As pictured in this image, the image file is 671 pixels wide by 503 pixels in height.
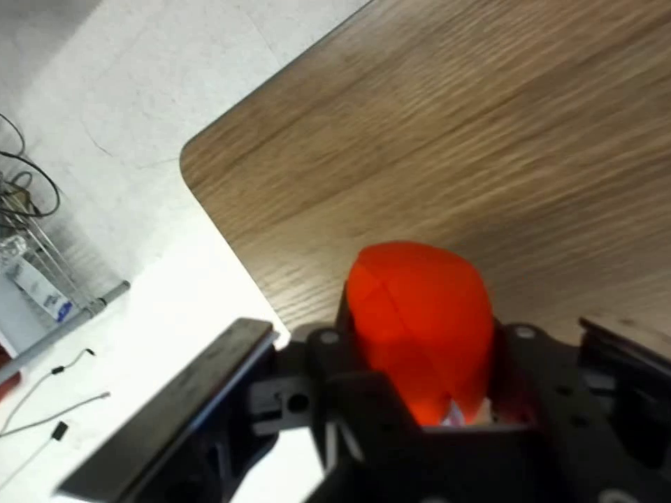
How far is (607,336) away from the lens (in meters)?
0.124

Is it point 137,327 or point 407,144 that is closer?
point 407,144

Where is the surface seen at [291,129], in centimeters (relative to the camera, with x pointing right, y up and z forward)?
(-2.0, 5.6, 23.4)

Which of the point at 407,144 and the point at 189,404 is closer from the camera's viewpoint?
the point at 189,404

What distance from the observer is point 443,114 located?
0.209m

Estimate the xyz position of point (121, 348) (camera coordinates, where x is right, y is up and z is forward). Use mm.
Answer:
(-545, -246, 1300)

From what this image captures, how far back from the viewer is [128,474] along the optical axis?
81mm

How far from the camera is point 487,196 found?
0.708ft

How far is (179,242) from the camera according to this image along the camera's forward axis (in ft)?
3.651

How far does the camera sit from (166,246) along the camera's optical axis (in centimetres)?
112.9

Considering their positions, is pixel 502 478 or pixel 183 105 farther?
pixel 183 105

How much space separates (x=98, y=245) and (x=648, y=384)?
124.3 cm

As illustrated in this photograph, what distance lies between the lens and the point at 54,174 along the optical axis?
3.791ft

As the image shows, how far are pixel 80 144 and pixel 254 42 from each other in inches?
18.87

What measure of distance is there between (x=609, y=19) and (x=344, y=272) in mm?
149

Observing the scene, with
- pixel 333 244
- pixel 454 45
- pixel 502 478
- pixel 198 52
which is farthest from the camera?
pixel 198 52

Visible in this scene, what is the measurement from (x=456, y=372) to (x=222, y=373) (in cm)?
5.8

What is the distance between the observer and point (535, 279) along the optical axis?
8.80 inches

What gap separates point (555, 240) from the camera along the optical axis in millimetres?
214

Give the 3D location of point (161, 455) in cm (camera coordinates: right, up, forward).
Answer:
(-2.9, -3.4, 8.6)

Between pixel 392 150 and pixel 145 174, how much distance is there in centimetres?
96.2

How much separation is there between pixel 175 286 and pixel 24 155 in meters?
0.457

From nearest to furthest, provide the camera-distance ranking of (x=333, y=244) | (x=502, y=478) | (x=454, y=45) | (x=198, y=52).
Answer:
(x=502, y=478) < (x=454, y=45) < (x=333, y=244) < (x=198, y=52)
